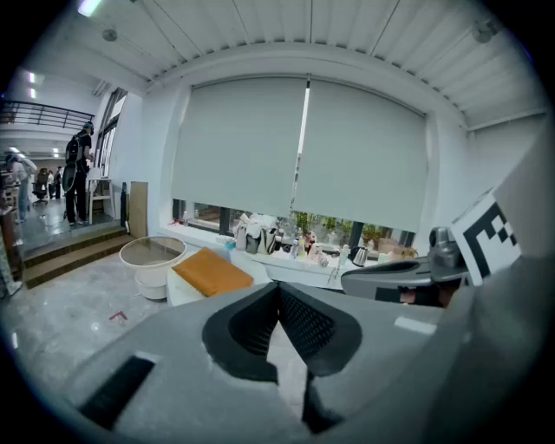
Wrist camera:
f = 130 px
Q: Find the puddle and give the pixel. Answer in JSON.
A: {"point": null}
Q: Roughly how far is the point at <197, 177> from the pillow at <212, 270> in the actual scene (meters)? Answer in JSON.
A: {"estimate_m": 1.24}
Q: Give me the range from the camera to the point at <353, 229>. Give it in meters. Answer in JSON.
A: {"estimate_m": 1.49}
